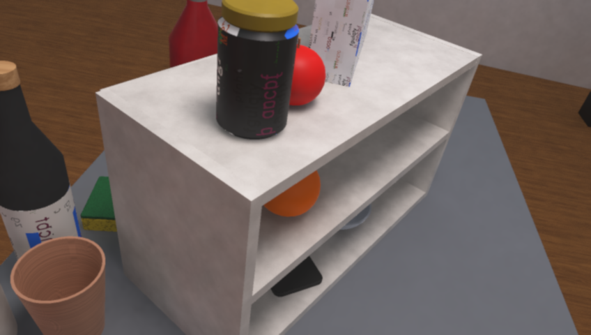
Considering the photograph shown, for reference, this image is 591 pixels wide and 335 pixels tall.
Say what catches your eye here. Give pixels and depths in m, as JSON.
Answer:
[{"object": "cup", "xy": [62, 279], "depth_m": 0.542}, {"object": "jar", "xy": [255, 65], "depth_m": 0.373}, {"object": "bottle", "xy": [31, 174], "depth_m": 0.473}]

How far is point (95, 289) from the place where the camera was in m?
0.482

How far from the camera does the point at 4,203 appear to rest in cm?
48.6

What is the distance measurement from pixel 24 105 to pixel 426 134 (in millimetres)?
563

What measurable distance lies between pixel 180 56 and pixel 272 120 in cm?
34.6

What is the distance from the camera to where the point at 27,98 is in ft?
7.285

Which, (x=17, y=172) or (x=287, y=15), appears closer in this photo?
(x=287, y=15)

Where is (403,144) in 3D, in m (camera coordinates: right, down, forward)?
(0.168, -0.036, 0.704)

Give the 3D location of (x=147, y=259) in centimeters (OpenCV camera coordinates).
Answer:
(-17.9, 11.1, 54.5)

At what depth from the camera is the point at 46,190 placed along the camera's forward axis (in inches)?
19.30

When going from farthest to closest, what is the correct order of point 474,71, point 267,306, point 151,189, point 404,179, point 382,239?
point 404,179
point 382,239
point 474,71
point 267,306
point 151,189

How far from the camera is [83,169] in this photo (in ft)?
6.071

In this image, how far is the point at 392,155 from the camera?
2.214 ft

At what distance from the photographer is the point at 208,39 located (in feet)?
2.251

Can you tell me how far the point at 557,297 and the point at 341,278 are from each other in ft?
1.097

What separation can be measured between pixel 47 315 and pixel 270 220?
0.826 feet

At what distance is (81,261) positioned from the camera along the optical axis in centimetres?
53.6

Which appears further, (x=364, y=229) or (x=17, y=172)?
(x=364, y=229)
